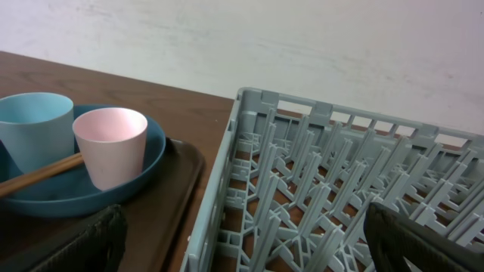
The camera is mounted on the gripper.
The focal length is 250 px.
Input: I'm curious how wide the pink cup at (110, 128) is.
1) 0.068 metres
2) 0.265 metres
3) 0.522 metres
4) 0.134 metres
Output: 1)
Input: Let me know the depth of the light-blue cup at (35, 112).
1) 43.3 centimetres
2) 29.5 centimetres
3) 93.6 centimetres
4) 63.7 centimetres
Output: 2)
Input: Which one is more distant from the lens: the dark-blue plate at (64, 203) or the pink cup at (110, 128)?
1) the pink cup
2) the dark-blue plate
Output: 1)
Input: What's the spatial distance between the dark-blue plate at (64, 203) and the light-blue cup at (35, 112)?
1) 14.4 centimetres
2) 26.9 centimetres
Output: 1)
